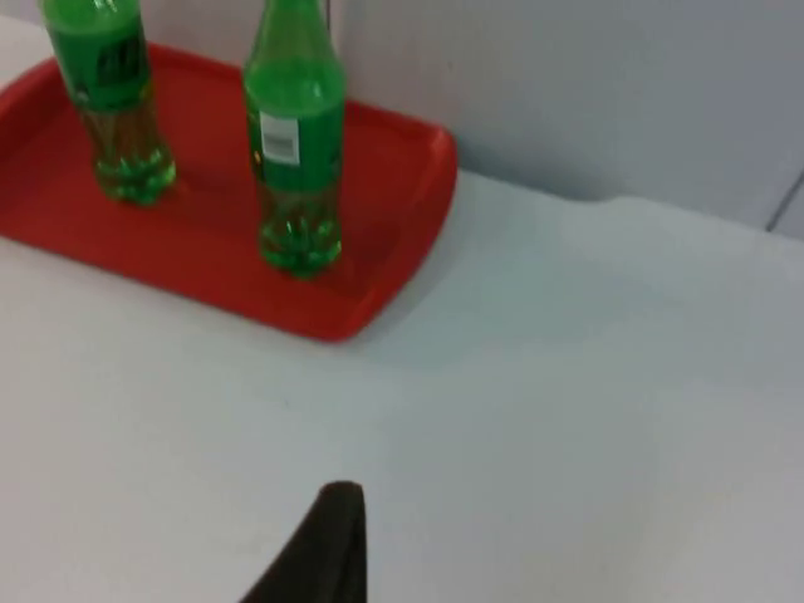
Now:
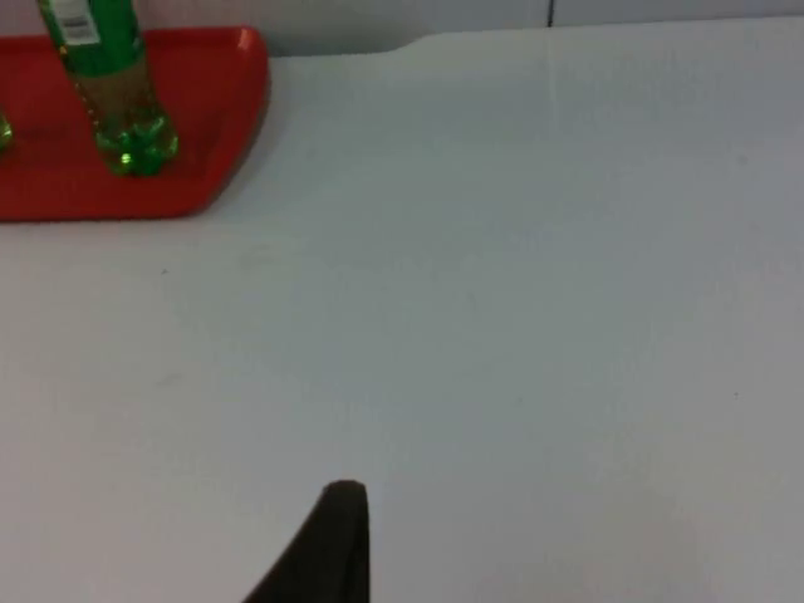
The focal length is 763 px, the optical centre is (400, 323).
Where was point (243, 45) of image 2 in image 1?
[435, 148]
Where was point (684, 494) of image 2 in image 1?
out of view
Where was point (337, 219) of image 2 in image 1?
[481, 403]
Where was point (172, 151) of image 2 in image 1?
[332, 258]
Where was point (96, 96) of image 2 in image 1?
[278, 197]
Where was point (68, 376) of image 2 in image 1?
[161, 506]
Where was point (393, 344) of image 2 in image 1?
[506, 597]
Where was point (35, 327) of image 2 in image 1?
[144, 429]
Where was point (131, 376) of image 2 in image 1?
[224, 530]
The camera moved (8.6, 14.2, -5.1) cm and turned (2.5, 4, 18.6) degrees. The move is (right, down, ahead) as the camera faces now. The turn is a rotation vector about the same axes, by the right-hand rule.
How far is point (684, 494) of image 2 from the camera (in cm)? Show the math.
Same point in image 1: out of view, so can't triangulate
Depth ≈ 41.5 cm
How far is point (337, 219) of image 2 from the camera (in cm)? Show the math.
Same point in image 1: (481, 403)
Lens distortion: small
Without the rotation = (481, 403) rotated by (-2.5, -4, -18.6) degrees = (455, 414)
Parallax in y = 414 − 219 = 195 px
Pixels from centre = 414 − 323 = 91 px
Depth = (focal length × move down − pixels from centre × move ahead) ÷ parallax = (763 × 14.2 − 91 × (-5.1)) ÷ 195 = (10834.6 − (-464.1)) ÷ 195 = 11298.7 ÷ 195 = 57.9 cm
